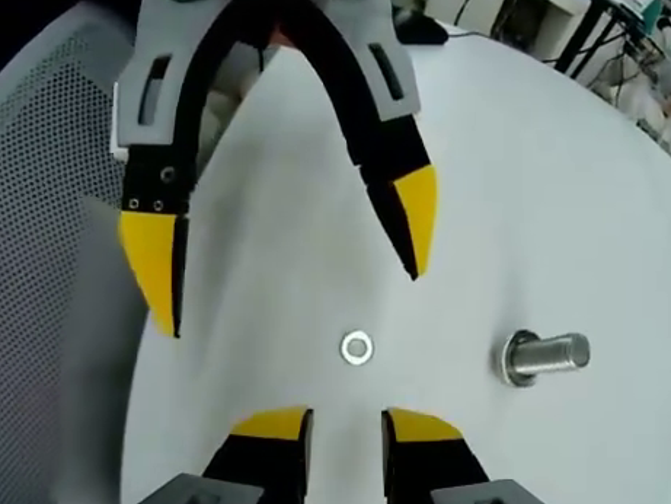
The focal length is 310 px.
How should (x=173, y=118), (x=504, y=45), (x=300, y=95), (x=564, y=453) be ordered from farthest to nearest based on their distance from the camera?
(x=504, y=45) > (x=300, y=95) > (x=564, y=453) > (x=173, y=118)

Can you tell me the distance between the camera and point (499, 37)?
4.513 ft

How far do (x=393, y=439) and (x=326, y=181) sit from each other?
0.17m

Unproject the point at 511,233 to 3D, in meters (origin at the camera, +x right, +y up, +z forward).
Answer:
(0.129, 0.015, 0.201)

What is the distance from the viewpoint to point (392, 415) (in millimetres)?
93

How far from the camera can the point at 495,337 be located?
0.17 m

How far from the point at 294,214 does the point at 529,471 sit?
239 millimetres

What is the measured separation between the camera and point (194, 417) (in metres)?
0.15

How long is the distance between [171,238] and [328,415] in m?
0.12

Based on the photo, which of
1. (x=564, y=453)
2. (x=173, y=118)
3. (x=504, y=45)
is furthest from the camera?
(x=504, y=45)

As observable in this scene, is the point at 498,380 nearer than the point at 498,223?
Yes

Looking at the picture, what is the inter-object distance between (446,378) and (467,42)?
38.7 cm

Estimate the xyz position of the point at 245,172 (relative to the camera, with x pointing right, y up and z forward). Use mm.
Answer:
(-64, 57, 208)

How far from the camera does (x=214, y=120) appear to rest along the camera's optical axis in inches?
8.66

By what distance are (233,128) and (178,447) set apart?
0.23 metres

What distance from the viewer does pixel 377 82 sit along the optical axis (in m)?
0.10

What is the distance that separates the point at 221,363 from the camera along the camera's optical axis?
6.33 inches

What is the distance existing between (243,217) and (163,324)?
0.11 m

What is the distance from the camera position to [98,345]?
6.94 inches

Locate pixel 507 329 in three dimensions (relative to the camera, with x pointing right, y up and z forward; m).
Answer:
(0.112, -0.049, 0.175)

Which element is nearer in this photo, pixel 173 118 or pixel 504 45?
pixel 173 118

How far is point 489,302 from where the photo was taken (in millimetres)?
181

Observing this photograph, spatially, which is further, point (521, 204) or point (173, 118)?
point (521, 204)
